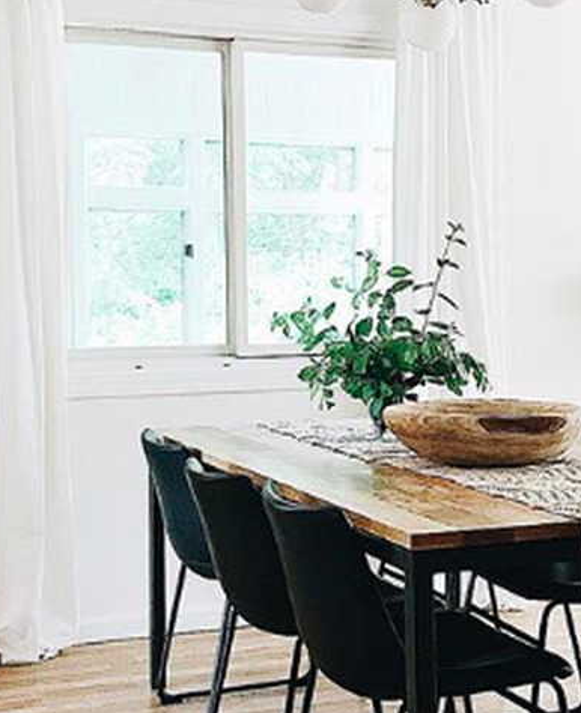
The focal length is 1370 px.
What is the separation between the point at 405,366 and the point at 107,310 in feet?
5.73

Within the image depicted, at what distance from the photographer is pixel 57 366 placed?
179 inches

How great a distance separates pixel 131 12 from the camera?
477cm

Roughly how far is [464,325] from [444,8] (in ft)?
6.25

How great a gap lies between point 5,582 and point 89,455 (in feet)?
1.77

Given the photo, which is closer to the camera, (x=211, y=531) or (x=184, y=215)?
(x=211, y=531)

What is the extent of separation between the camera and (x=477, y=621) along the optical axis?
9.80 feet

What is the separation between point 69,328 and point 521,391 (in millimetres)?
1771

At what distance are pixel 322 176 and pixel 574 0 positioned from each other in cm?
128

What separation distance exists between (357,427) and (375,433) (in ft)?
0.66

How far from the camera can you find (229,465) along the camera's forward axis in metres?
3.47

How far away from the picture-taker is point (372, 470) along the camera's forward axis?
319 centimetres

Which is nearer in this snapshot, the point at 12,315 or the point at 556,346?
the point at 12,315

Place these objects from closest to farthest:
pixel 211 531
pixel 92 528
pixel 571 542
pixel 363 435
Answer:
1. pixel 571 542
2. pixel 211 531
3. pixel 363 435
4. pixel 92 528

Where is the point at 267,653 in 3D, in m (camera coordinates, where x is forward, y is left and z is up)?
(4.57, 0.08, -0.97)

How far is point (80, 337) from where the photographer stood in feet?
15.9

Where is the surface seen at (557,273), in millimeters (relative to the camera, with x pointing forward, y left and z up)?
(5416, -1058, 331)

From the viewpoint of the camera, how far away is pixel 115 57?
483 cm

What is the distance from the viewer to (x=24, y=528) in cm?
452

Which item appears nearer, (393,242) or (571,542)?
(571,542)

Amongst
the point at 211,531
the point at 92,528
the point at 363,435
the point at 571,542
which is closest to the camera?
the point at 571,542

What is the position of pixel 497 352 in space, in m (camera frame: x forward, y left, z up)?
(5.18, -0.78, 0.02)

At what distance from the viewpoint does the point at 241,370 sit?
4.97m
